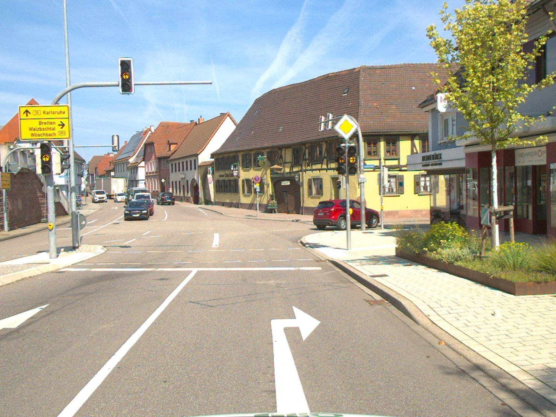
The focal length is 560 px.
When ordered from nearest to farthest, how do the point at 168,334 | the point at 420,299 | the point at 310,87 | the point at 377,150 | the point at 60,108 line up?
the point at 168,334 < the point at 420,299 < the point at 60,108 < the point at 377,150 < the point at 310,87

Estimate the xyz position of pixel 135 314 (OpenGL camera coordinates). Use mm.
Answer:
(-2055, -1451, -8038)

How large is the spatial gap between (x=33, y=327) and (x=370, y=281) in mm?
6046

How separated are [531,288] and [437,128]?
859 inches

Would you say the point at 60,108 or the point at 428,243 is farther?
the point at 60,108

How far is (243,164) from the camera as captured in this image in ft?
192

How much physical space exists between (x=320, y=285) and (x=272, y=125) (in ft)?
151

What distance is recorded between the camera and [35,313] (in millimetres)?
8140

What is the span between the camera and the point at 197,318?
7648 mm

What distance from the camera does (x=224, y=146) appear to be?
6601cm

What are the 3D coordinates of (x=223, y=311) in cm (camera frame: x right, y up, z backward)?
(-80, -143, -816)

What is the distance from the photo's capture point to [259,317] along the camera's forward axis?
777 cm

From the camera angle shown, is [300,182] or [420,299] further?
[300,182]

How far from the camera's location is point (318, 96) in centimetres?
5214

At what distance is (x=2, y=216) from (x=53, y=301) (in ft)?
98.7

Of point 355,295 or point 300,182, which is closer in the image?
point 355,295

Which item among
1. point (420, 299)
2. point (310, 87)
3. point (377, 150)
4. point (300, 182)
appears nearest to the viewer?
point (420, 299)

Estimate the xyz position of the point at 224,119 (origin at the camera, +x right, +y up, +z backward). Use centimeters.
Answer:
(-713, 1128, -7433)

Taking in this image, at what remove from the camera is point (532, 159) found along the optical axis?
17.4 m

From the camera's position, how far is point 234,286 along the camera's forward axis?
11.0 metres

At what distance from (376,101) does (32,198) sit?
28515 millimetres

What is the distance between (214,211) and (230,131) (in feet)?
60.8

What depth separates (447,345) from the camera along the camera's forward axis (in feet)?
20.6
